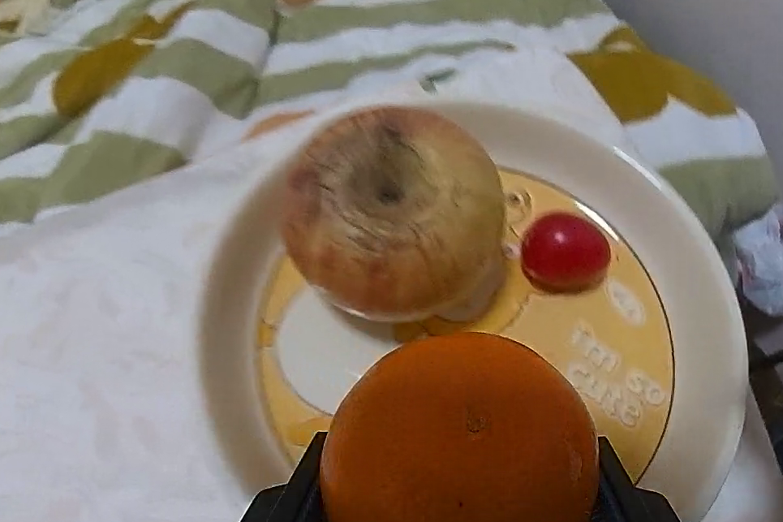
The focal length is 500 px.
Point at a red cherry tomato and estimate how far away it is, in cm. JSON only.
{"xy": [563, 250], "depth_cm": 18.1}
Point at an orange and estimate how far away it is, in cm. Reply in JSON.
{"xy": [459, 455], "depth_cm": 8.2}
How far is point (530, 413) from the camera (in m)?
0.088
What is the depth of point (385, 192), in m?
0.139
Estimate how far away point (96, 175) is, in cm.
33.4
